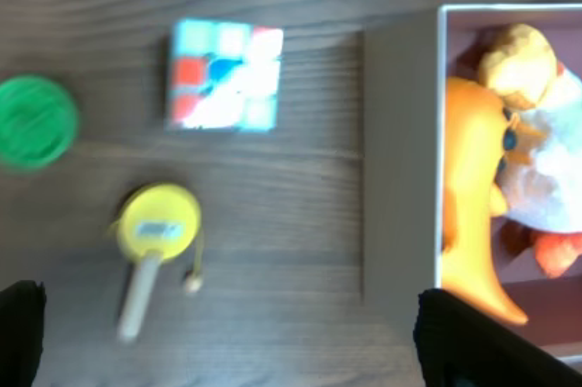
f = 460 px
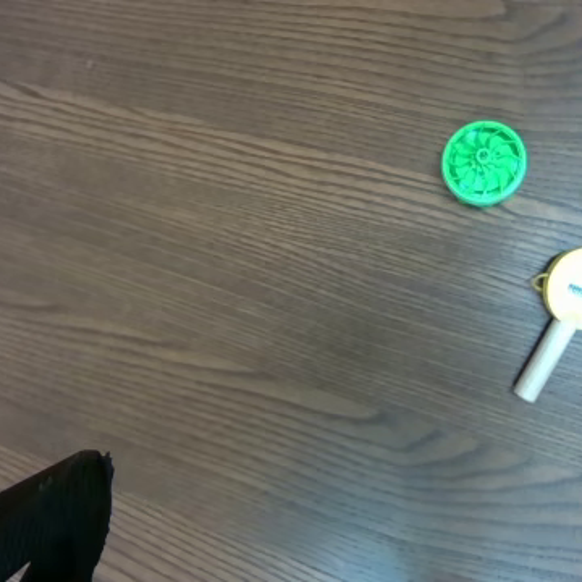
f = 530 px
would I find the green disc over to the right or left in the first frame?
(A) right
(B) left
B
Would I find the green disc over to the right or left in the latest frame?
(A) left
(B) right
B
